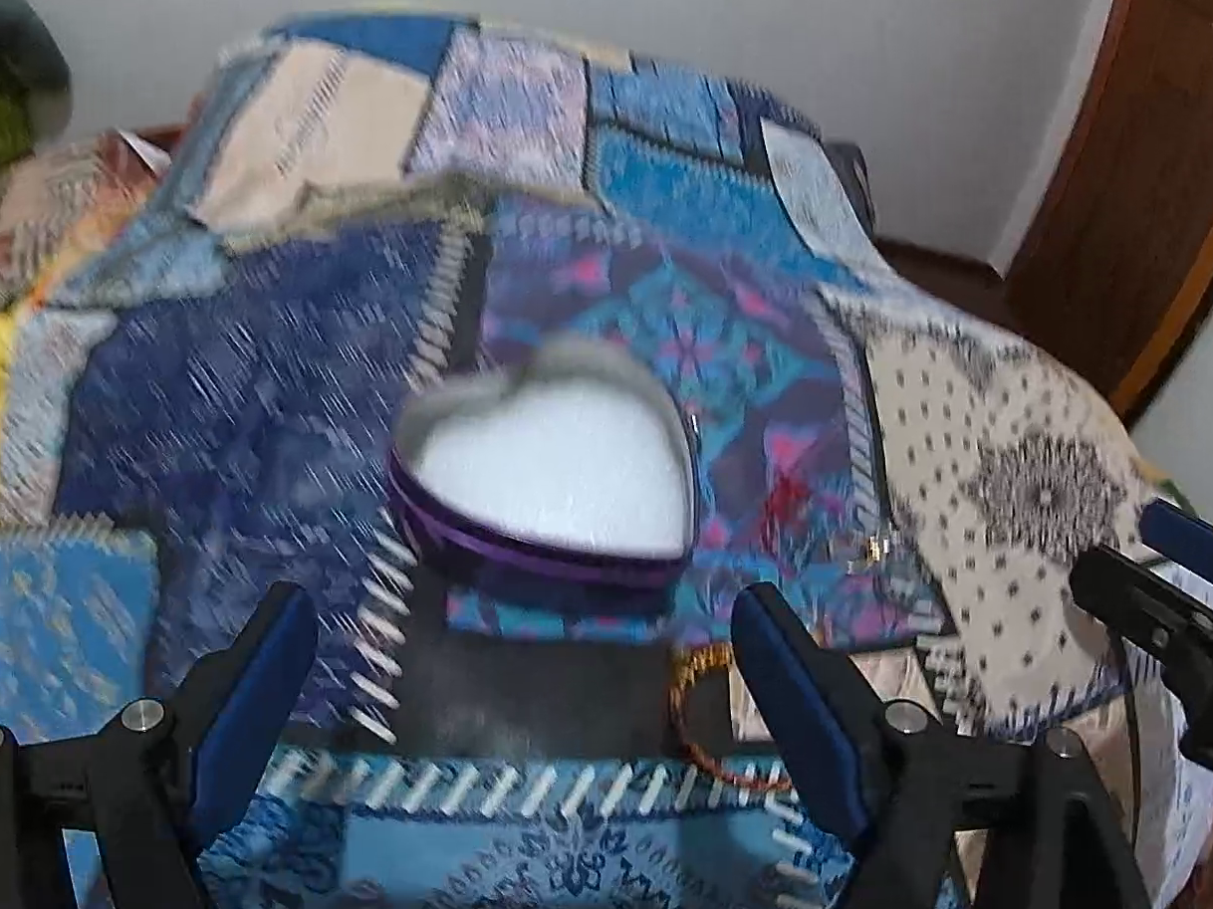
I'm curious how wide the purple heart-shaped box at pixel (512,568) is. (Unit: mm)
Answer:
Best guess: 94 mm.
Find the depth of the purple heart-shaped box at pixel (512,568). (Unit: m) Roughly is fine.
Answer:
It's about 0.18 m away.
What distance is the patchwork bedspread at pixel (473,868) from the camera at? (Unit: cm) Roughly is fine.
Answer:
The camera is 12 cm from the patchwork bedspread at pixel (473,868).
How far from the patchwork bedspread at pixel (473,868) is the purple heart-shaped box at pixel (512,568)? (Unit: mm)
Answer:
Somewhere around 87 mm.
